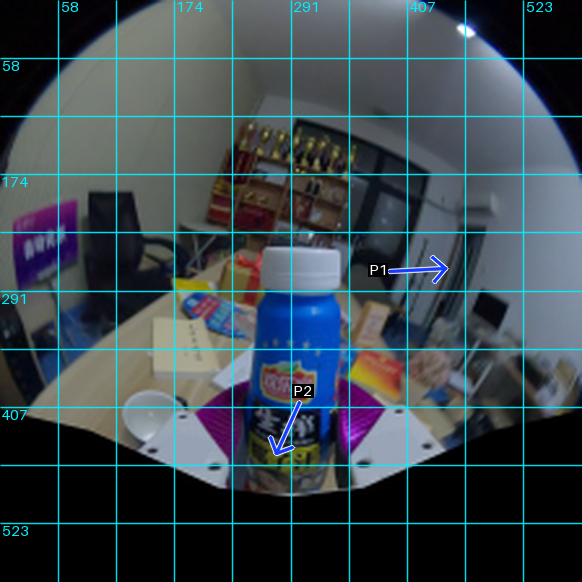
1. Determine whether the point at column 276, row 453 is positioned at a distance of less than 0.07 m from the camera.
No.
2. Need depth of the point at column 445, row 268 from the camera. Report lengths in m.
Roughly 3.45 m from the viewpoint.
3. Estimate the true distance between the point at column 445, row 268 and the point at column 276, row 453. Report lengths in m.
They're about 4.40 m apart.
